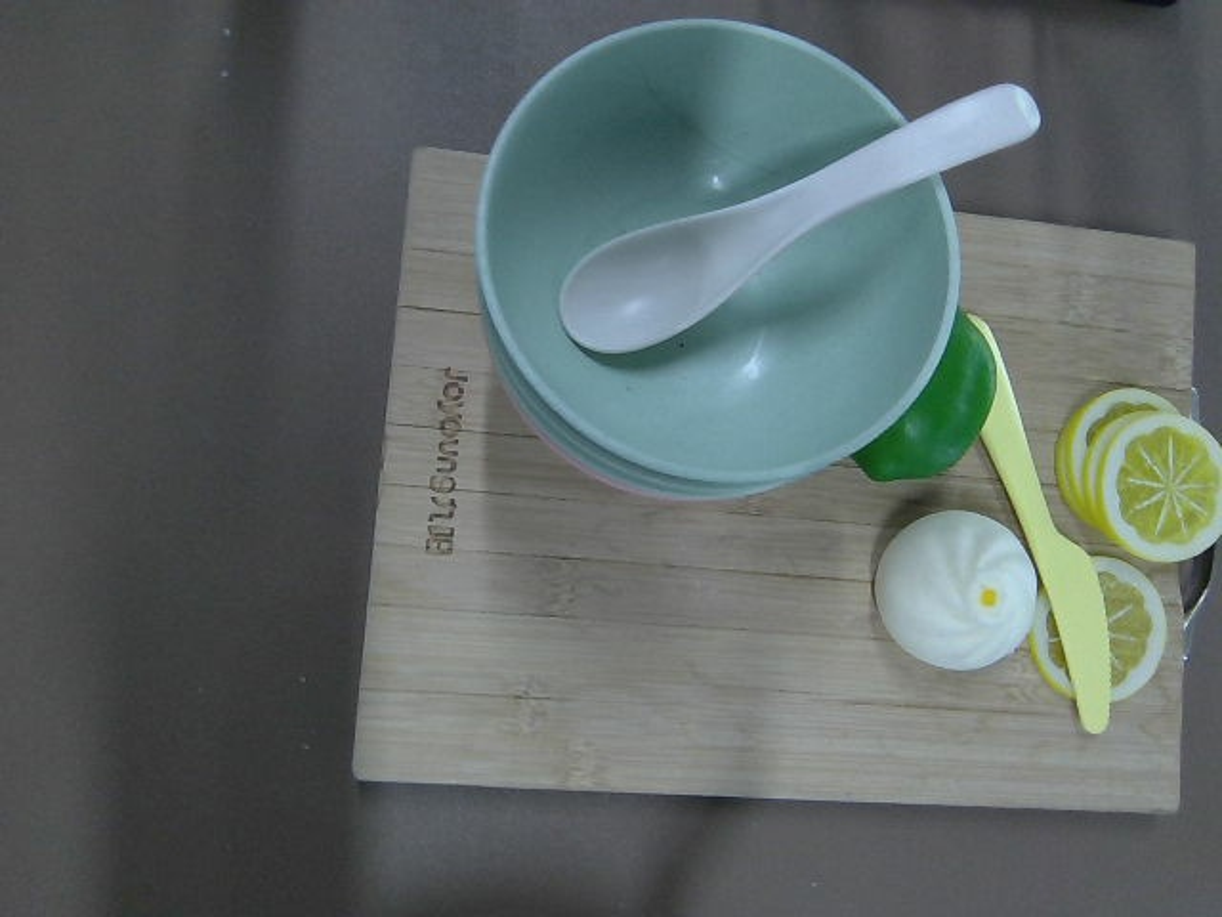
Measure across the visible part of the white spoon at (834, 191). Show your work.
Physical size: about 14.8 cm
Endpoints: (566, 326), (1027, 95)
Size in pixels = sqrt((1027 - 566)^2 + (326 - 95)^2) = 516 px
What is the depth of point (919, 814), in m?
0.355
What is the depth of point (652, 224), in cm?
30.1
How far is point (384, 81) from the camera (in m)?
0.351
